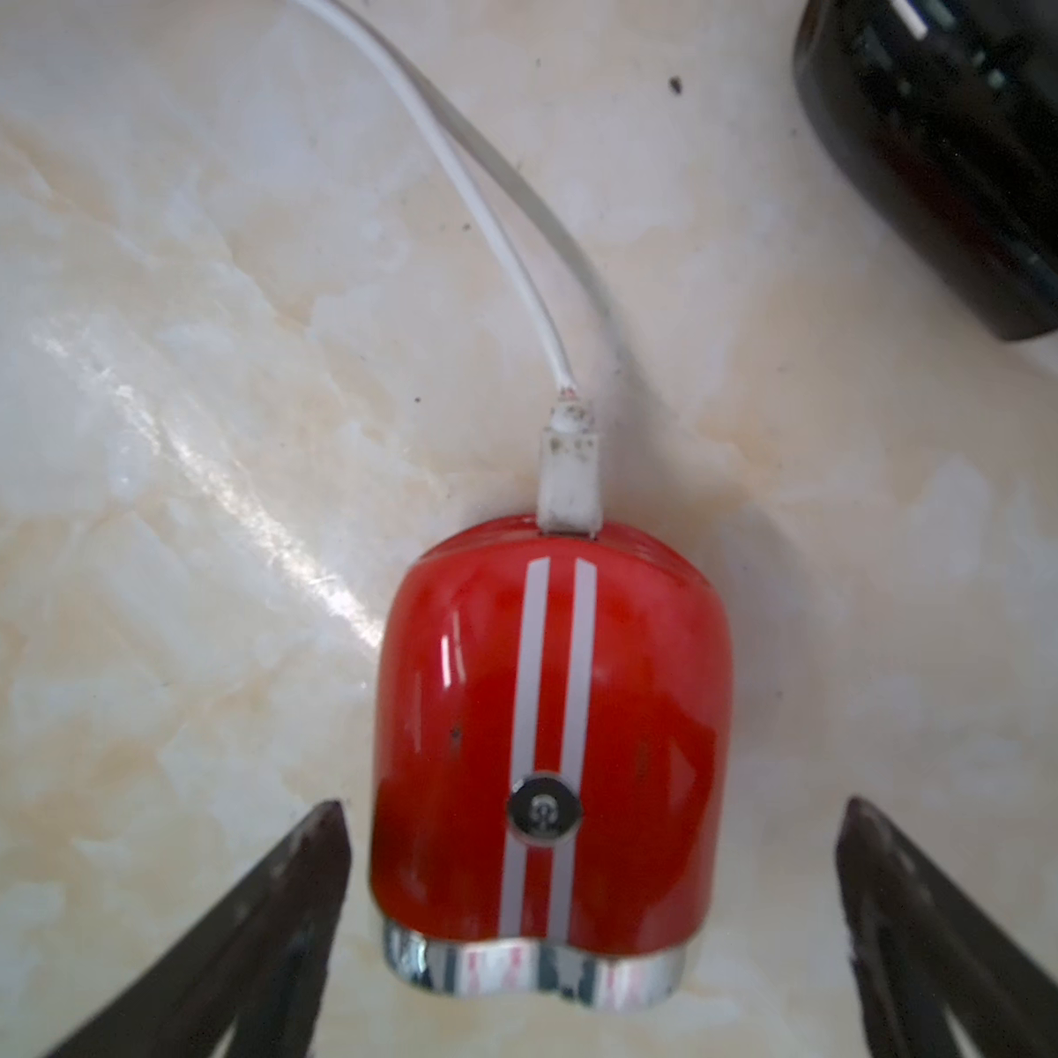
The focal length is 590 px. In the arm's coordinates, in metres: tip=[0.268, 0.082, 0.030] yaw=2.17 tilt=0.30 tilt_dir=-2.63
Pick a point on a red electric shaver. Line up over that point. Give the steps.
Red electric shaver: at (552, 733)
Where the gripper would land: (595, 844)
Gap right in the picture ≈ -0.006 m
Gap up in the picture ≈ 0.026 m
Picture right, in the arm's axes = (cos(yaw), sin(yaw)) = (cos(2.17), sin(2.17)) = (-0.564, 0.826)
Picture up, in the arm's axes = (-sin(yaw), cos(yaw)) = (-0.826, -0.564)
Move = gap right × picture right + gap up × picture up = -0.006 × (-0.564, 0.826) + 0.026 × (-0.826, -0.564) = (-0.018, -0.020) m
Target = tip + move = (0.268, 0.082) + (-0.018, -0.020) = (0.250, 0.062) m
Length of the move = √((-0.018)² + (-0.020)²) = 0.027 m
Lined up already (within 0.02 m)? 0.027 ≥ 0.02, so no
